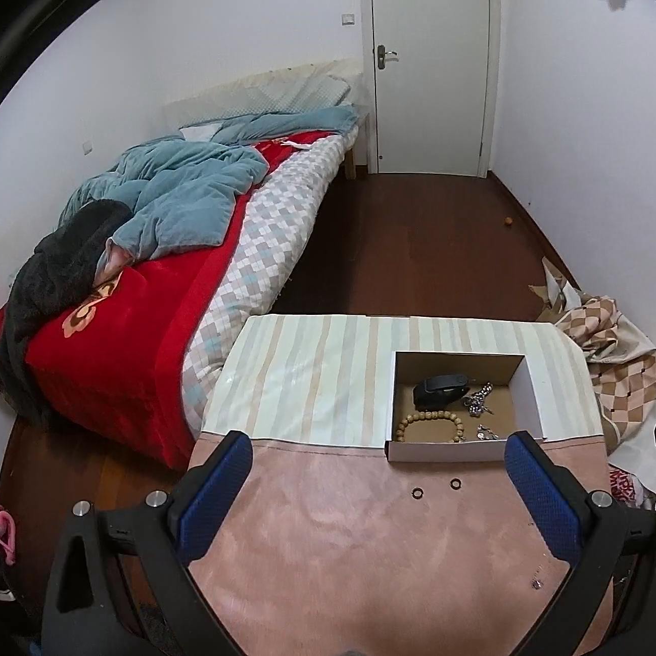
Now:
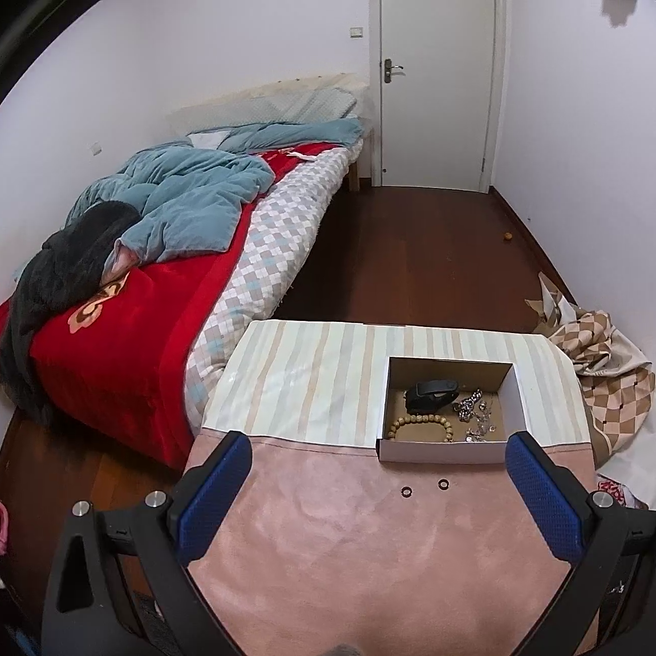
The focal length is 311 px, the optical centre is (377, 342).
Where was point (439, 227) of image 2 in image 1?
[438, 212]
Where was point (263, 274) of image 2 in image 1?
[259, 267]
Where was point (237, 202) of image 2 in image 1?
[231, 194]
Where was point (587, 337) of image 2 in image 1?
[594, 324]
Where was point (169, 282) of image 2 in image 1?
[162, 280]
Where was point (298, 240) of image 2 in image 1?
[295, 230]
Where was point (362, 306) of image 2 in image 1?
[364, 296]
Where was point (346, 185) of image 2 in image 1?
[343, 173]
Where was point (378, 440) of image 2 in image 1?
[387, 442]
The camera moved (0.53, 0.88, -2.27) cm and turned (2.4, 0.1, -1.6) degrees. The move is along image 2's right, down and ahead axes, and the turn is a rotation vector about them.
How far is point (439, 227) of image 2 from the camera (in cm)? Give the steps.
Match in image 1: (438, 212)
Lens distortion: too large to triangulate
Depth by eye ≈ 168.8 cm
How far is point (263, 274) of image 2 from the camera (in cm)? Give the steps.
Match in image 1: (259, 267)
Lens distortion: too large to triangulate
Depth by eye ≈ 61.9 cm
